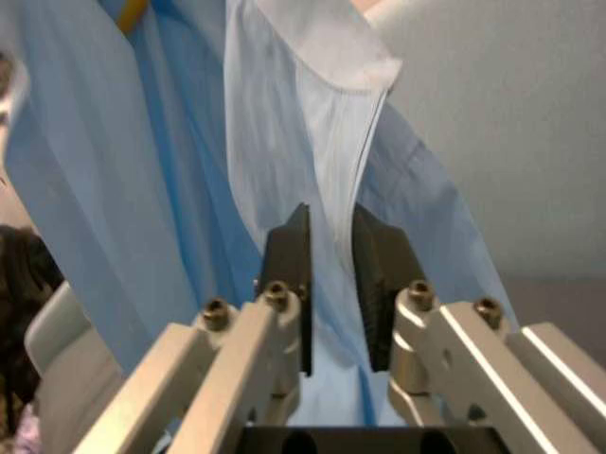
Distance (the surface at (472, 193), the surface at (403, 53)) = 0.20 m
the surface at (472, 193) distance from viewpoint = 0.48 m
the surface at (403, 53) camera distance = 0.48 m
